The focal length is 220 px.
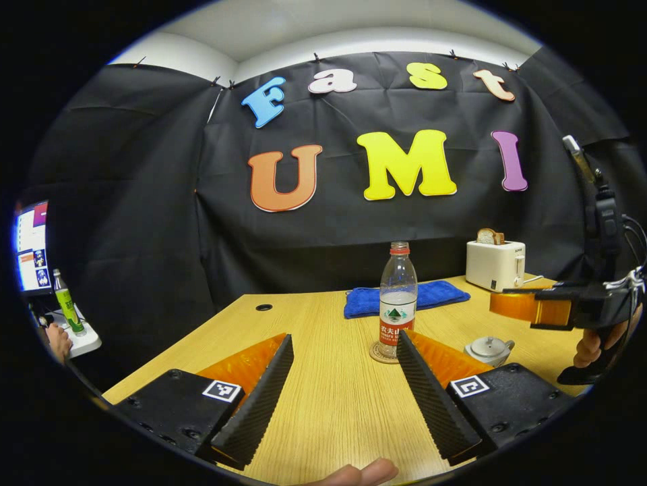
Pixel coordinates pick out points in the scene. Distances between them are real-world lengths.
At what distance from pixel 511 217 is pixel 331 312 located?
2.633ft

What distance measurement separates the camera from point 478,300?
0.481m

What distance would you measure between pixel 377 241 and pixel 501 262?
1.404ft

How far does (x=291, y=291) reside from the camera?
83.6 centimetres

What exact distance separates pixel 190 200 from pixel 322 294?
71.0 centimetres

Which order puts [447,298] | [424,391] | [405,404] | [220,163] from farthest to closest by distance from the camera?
1. [220,163]
2. [447,298]
3. [405,404]
4. [424,391]

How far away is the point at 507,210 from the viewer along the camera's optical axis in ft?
2.002

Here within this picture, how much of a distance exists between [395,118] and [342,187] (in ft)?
1.301

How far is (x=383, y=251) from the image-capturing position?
2.424 ft

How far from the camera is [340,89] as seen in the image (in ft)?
2.393

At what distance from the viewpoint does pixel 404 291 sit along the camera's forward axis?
0.301 metres

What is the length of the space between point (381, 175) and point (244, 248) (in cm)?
61.5

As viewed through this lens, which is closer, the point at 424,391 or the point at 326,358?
the point at 424,391

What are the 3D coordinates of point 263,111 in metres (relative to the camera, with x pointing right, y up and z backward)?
(-0.309, 0.710, -0.822)

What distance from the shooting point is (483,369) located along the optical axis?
0.224 feet

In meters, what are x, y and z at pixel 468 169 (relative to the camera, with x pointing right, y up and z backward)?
(0.535, 0.323, -0.630)

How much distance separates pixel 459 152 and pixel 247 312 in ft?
3.210

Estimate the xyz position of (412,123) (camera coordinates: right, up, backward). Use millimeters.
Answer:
(330, 535, -671)

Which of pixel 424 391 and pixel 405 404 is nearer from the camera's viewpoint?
pixel 424 391

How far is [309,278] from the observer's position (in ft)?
2.658

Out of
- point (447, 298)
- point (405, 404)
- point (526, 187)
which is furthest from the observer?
point (526, 187)

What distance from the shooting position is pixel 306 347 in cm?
39.4
